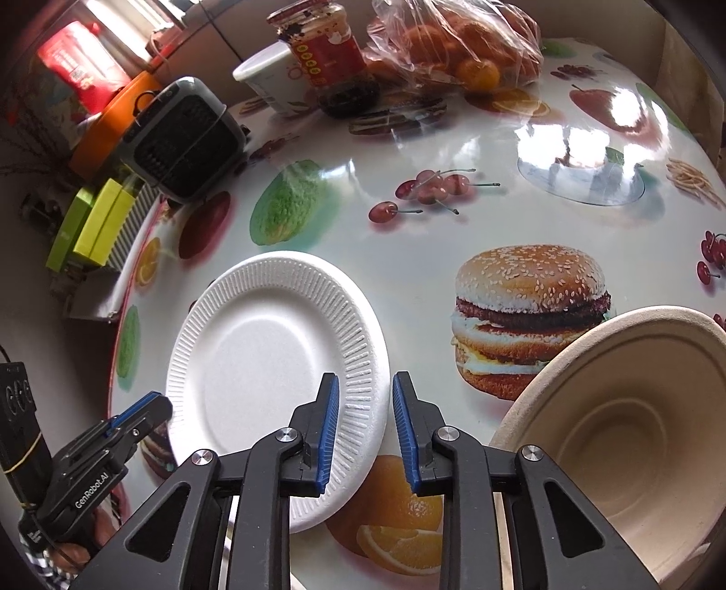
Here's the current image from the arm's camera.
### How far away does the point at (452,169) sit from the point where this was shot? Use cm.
about 16.7 cm

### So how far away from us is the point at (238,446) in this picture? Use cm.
about 14.9 cm

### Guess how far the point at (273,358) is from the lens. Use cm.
about 16.0 cm

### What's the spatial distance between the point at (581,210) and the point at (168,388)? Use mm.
about 312 mm

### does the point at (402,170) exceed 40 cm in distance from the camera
no

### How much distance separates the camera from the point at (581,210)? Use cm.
about 12.6 cm

